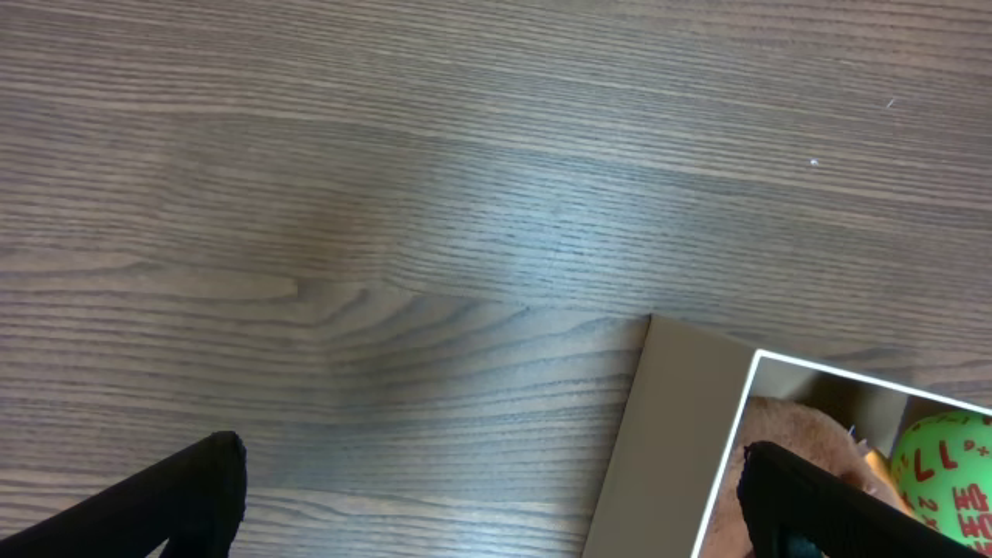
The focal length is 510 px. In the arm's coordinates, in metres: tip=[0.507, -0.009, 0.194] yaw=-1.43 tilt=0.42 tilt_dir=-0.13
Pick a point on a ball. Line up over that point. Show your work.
Ball: pixel (946, 475)
Where the gripper would land: (456, 319)
Offset right in the image ≈ 0.215 m
Offset up in the image ≈ -0.058 m
Image right, in the arm's axes = (cos(yaw), sin(yaw)) = (cos(-1.43), sin(-1.43)) = (0.140, -0.990)
Image up, in the arm's axes = (-sin(yaw), cos(yaw)) = (0.990, 0.140)
Move = offset right × image right + offset up × image up = 0.215 × (0.140, -0.990) + (-0.058) × (0.990, 0.140) = (-0.027, -0.221) m
New position = tip + move = (0.507, -0.009) + (-0.027, -0.221) = (0.480, -0.230) m
Distance to move = √((-0.027)² + (-0.221)²) = 0.223 m
Lined up to begin with (within 0.02 m)? 0.223 ≥ 0.02, so no
